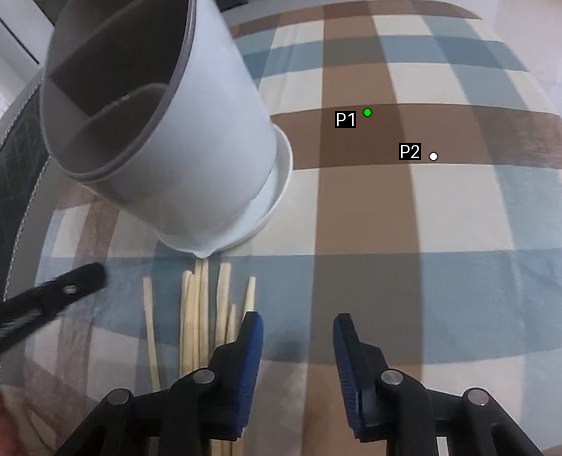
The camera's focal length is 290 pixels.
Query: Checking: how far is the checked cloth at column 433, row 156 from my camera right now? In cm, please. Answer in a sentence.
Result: The distance from the camera to the checked cloth at column 433, row 156 is 17.6 centimetres.
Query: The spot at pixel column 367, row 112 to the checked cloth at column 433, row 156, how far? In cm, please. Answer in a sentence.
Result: The spot at pixel column 367, row 112 and the checked cloth at column 433, row 156 sit about 6.5 centimetres from each other.
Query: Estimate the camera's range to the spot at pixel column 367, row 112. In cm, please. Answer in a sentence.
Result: The spot at pixel column 367, row 112 sits 20.9 centimetres from the camera.
